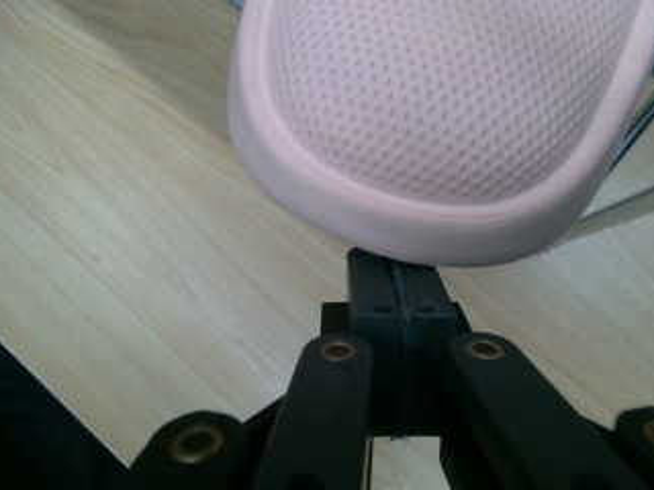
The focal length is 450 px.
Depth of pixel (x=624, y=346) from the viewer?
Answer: 286 millimetres.
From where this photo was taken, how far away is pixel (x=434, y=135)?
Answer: 81 millimetres.
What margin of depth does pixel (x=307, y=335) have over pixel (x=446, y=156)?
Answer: 230 millimetres.
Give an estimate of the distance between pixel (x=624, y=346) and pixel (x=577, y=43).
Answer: 278 millimetres.
